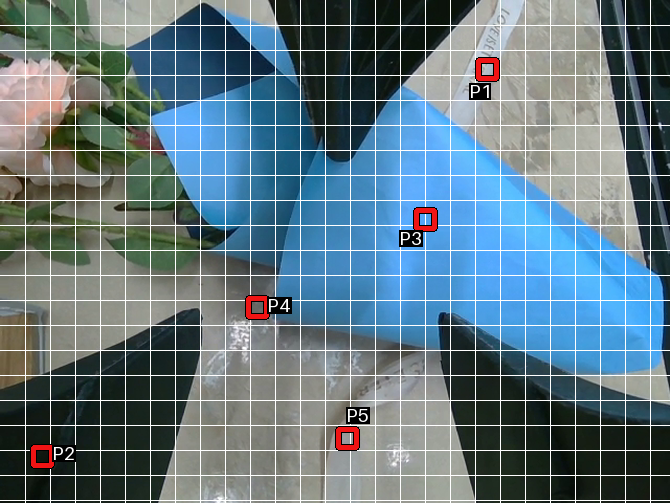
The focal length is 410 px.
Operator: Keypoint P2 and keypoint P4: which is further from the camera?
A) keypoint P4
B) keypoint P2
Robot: A)
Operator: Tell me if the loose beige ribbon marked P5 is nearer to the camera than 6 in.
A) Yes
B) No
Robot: B)
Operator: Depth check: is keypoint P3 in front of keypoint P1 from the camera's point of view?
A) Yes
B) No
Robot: A)
